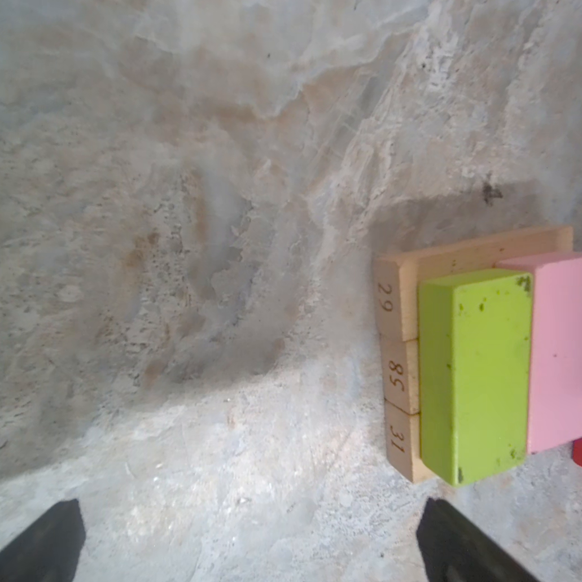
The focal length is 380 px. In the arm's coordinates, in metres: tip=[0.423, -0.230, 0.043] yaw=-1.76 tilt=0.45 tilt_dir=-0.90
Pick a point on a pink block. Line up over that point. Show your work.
Pink block: pixel (565, 272)
Going straight down, the gripper lands at: (217, 456)
Offset right in the image: about 0.106 m
Offset up in the image: about 0.056 m
Image right, in the arm's axes = (cos(yaw), sin(yaw)) = (cos(-1.76), sin(-1.76)) = (-0.188, -0.982)
Image up, in the arm's axes = (-sin(yaw), cos(yaw)) = (0.982, -0.188)
Move = offset right * image right + offset up * image up = 0.106 * (-0.188, -0.982) + 0.056 * (0.982, -0.188) = (0.035, -0.115) m
New position = tip + move = (0.423, -0.230) + (0.035, -0.115) = (0.458, -0.345) m
Length of the move = sqrt(0.035^2 + (-0.115)^2) = 0.120 m
Lined up already (within 0.02 m)? 0.120 >= 0.02, so no
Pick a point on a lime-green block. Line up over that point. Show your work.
Lime-green block: pixel (475, 307)
Going straight down, the gripper lands at: (217, 456)
Offset right in the image: about 0.072 m
Offset up in the image: about 0.046 m
Image right, in the arm's axes = (cos(yaw), sin(yaw)) = (cos(-1.76), sin(-1.76)) = (-0.188, -0.982)
Image up, in the arm's axes = (-sin(yaw), cos(yaw)) = (0.982, -0.188)
Move = offset right * image right + offset up * image up = 0.072 * (-0.188, -0.982) + 0.046 * (0.982, -0.188) = (0.032, -0.079) m
New position = tip + move = (0.423, -0.230) + (0.032, -0.079) = (0.455, -0.309) m
Length of the move = sqrt(0.032^2 + (-0.079)^2) = 0.085 m
Lined up already (within 0.02 m)? 0.085 >= 0.02, so no
